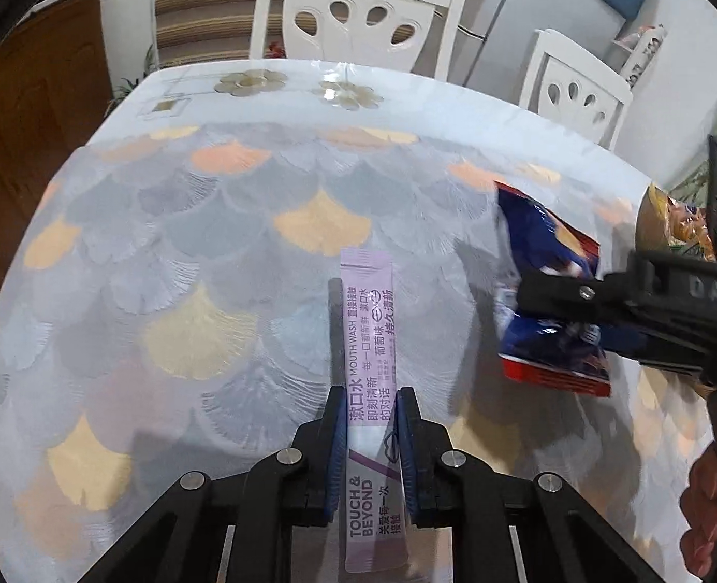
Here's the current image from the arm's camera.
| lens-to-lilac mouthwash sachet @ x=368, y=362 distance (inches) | 4.8 |
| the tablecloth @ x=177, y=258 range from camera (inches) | 6.0 |
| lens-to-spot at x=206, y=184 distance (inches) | 7.1 |
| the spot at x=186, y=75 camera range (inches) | 11.7 |
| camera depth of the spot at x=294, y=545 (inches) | 3.8 |
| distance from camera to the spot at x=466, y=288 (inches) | 7.0 |
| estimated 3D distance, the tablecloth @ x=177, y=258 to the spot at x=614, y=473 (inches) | 11.8 |
